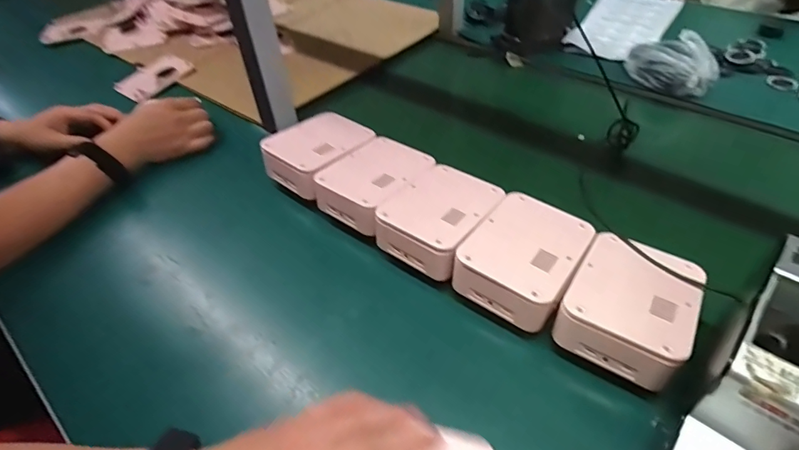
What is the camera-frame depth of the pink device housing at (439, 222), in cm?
50.8
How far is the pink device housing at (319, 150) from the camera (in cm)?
60.7
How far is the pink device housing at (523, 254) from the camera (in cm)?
45.6
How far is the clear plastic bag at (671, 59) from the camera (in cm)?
70.9
